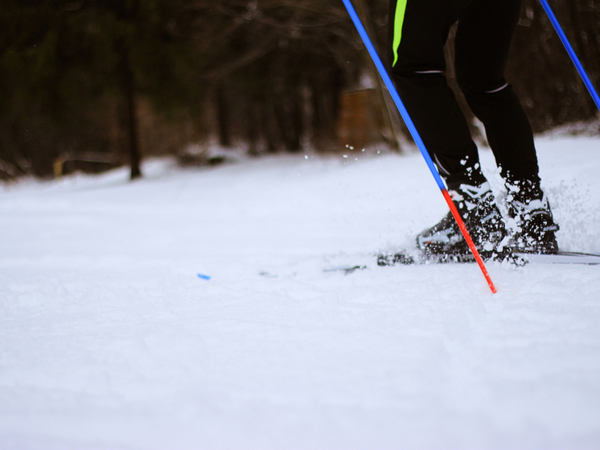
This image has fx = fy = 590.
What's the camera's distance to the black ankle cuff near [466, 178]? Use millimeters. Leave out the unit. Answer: 1809
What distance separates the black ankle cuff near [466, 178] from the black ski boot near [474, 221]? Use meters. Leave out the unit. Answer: 0.140
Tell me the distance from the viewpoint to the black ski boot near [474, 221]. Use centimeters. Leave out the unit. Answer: 183.9
